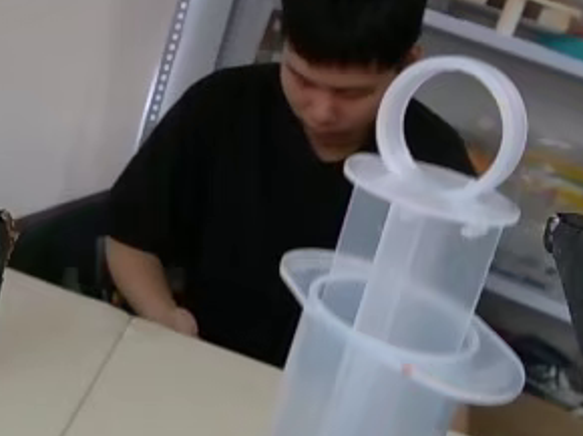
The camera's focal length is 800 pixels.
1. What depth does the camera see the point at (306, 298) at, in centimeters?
~18.6 cm
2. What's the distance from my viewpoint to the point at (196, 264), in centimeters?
~113.1 cm
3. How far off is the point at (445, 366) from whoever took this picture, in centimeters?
~17.6 cm
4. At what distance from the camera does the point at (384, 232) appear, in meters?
~0.182 m
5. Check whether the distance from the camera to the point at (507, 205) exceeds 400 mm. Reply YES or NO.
NO
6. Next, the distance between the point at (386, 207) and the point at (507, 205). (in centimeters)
~2.8 cm
